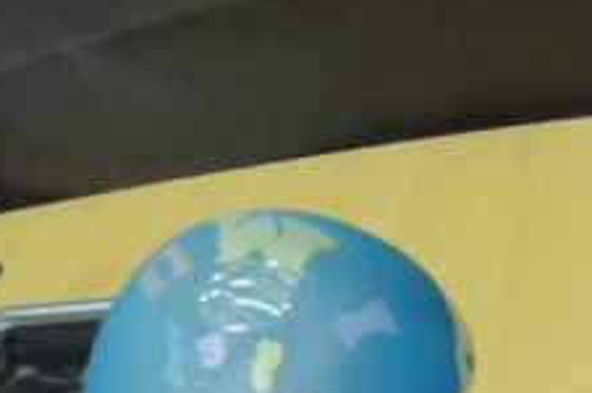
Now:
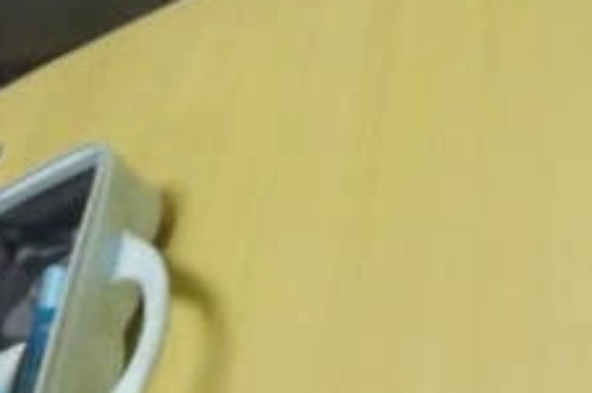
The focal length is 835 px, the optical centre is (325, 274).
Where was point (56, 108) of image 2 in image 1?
[71, 245]
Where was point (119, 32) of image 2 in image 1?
[143, 194]
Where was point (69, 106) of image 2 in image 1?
[86, 246]
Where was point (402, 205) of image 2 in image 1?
out of view
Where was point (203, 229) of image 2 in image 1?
out of view
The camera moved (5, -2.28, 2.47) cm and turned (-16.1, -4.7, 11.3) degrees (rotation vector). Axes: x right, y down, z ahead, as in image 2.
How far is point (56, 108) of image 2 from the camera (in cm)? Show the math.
In image 1: (71, 245)
Lens distortion: too large to triangulate
Estimated depth ≈ 81.8 cm
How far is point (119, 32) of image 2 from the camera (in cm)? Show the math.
In image 1: (143, 194)
Lens distortion: too large to triangulate
Estimated depth ≈ 83.3 cm
